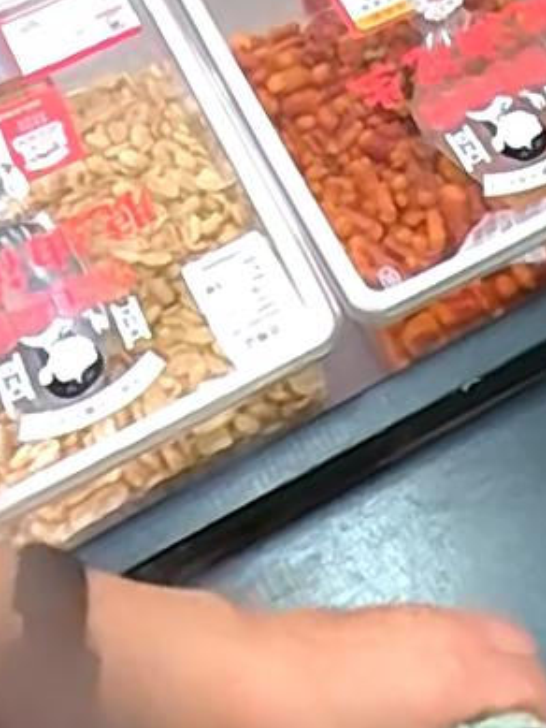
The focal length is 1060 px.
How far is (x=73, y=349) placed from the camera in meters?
0.53

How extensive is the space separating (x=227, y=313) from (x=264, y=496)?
0.09 meters

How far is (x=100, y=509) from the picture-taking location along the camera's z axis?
59.6 centimetres

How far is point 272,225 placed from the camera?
1.709 feet

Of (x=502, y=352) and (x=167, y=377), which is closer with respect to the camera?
(x=502, y=352)

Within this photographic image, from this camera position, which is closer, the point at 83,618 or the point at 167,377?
the point at 83,618

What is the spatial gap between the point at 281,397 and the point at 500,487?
128 millimetres

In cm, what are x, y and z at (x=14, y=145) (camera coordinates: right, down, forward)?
(-13.7, -11.7, 57.3)

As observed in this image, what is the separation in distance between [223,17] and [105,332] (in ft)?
0.81

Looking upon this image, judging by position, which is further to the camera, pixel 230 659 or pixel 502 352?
pixel 502 352

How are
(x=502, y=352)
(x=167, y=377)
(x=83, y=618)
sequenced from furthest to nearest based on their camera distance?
(x=167, y=377) → (x=502, y=352) → (x=83, y=618)

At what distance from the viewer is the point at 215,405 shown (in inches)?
20.01

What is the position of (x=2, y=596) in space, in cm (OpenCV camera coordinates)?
(-8.9, 7.6, 38.9)

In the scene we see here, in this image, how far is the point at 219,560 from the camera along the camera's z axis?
23.57 inches

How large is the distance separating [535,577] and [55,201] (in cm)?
35.0

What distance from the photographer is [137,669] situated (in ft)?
1.32

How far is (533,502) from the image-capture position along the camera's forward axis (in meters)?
0.57

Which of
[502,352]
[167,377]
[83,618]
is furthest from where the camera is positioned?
[167,377]

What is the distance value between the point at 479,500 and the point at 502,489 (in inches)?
0.54

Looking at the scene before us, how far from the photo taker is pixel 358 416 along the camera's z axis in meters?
0.55

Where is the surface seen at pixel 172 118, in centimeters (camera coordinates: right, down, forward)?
(-6.2, -15.0, 64.9)

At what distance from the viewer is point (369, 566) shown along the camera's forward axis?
1.889ft

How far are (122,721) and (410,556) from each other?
0.702ft
